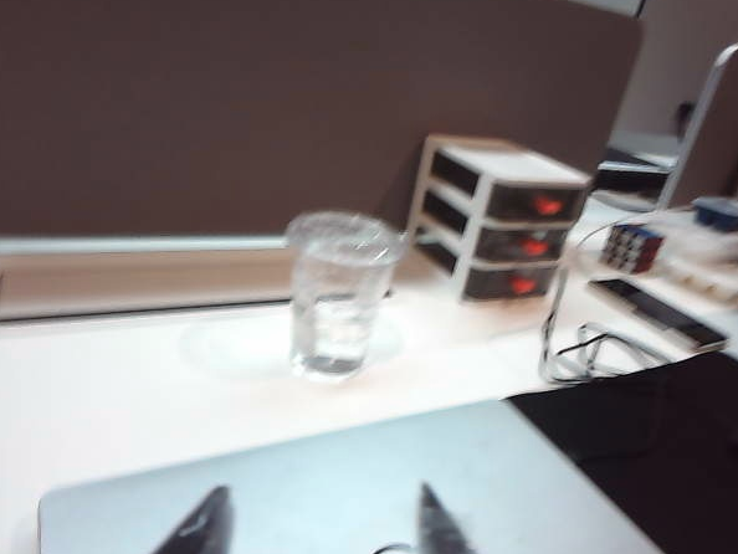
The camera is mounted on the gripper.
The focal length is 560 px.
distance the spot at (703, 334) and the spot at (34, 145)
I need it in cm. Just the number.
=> 73.9
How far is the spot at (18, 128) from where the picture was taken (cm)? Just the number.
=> 51.5
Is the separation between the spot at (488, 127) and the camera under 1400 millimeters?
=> yes
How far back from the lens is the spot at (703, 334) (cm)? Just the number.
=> 66.1
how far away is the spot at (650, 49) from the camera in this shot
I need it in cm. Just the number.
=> 113.7
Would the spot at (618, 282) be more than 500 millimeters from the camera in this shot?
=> yes
